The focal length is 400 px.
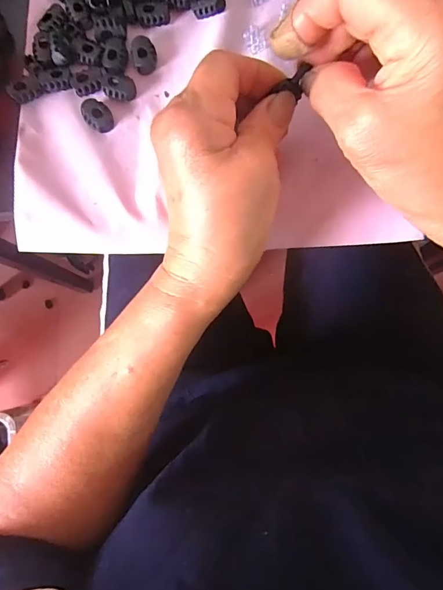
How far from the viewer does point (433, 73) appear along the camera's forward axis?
14.5cm

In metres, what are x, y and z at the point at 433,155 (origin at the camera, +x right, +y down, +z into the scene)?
(0.088, -0.058, 0.163)

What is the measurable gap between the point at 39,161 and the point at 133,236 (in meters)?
0.081

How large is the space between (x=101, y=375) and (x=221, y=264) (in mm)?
93

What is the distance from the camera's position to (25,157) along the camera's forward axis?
26.1cm

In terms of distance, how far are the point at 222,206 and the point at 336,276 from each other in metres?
0.301

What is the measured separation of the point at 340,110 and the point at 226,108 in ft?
0.171

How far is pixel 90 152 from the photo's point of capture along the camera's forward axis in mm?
262

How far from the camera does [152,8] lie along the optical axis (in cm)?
26.4

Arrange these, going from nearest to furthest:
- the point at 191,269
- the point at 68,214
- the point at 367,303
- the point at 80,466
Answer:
the point at 191,269, the point at 80,466, the point at 68,214, the point at 367,303

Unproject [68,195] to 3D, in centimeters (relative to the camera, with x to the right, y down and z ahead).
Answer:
(-10.0, -6.5, 25.8)

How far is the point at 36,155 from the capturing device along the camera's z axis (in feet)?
0.863

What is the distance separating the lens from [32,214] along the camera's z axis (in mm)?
256

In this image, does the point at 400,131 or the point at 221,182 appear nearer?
the point at 400,131

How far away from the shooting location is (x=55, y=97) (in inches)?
10.51

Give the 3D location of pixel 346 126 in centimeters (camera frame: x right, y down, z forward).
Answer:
(5.5, -7.4, 17.3)

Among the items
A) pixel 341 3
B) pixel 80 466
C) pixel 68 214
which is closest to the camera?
pixel 341 3

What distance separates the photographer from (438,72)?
0.144m

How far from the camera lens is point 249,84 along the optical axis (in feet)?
0.691

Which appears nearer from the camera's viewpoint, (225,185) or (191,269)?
(225,185)

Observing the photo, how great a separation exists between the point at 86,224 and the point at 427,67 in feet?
0.662

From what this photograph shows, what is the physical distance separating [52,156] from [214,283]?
0.494 feet

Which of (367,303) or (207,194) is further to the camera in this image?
(367,303)
